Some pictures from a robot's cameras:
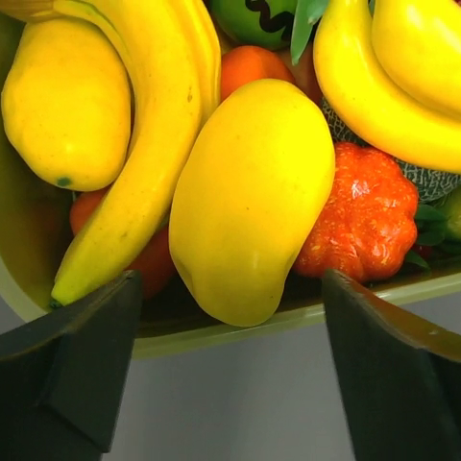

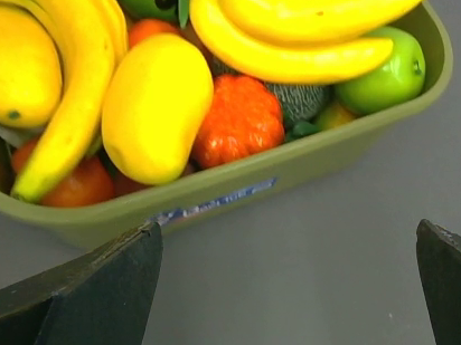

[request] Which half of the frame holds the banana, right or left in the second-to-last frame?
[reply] Left.
